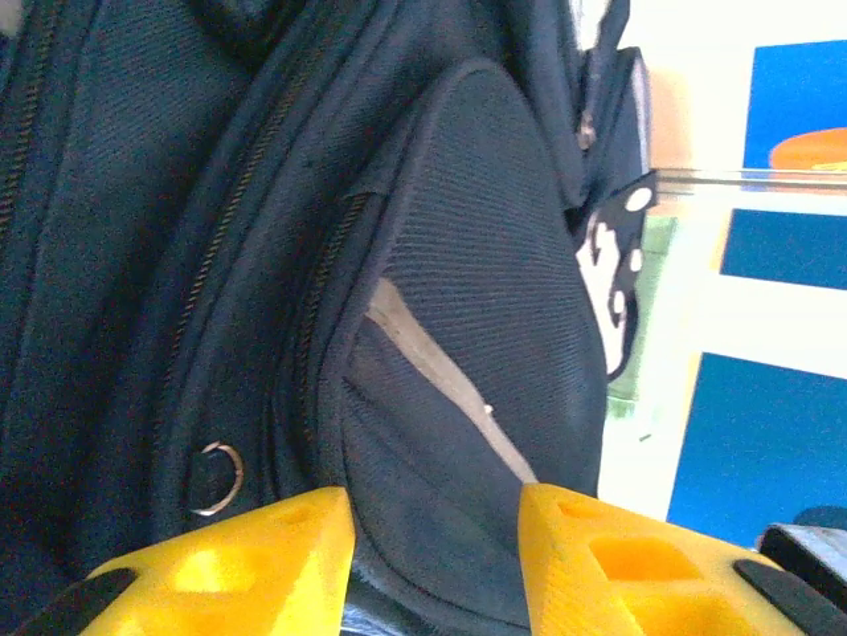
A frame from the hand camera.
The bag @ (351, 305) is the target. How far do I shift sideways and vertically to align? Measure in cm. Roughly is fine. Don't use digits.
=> left: one centimetre, up: three centimetres
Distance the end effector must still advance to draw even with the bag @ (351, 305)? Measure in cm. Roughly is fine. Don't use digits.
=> two centimetres
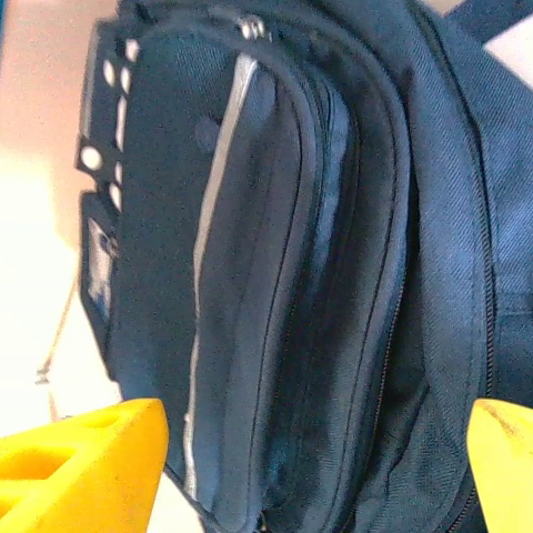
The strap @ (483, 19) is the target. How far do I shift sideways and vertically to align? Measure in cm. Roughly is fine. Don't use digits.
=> right: eight centimetres, up: nine centimetres
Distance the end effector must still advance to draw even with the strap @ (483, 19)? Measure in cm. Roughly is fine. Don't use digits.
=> eighteen centimetres
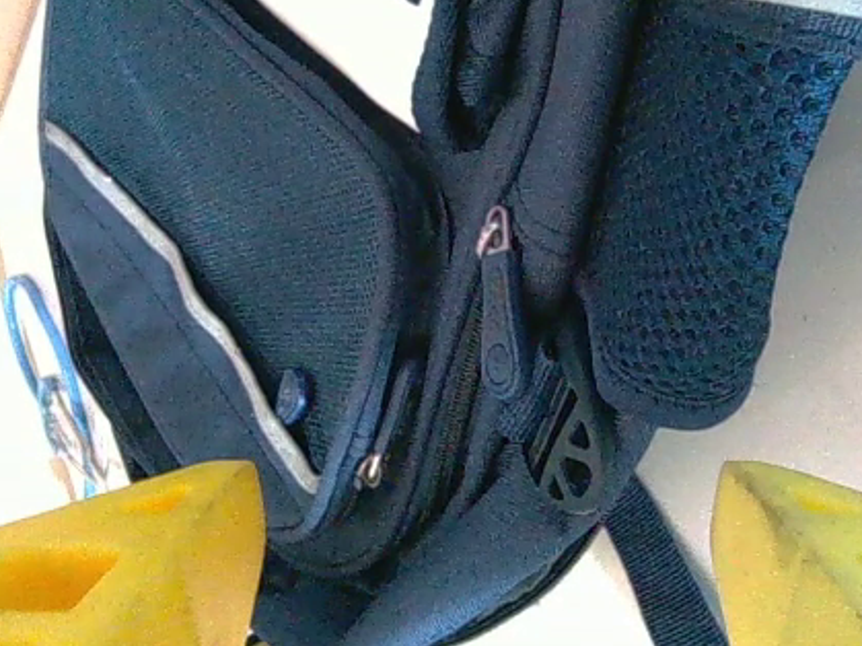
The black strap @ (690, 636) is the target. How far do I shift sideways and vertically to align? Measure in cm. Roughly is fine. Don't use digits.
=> right: six centimetres, down: thirteen centimetres
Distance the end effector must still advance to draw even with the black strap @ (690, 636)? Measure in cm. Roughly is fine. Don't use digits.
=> eight centimetres
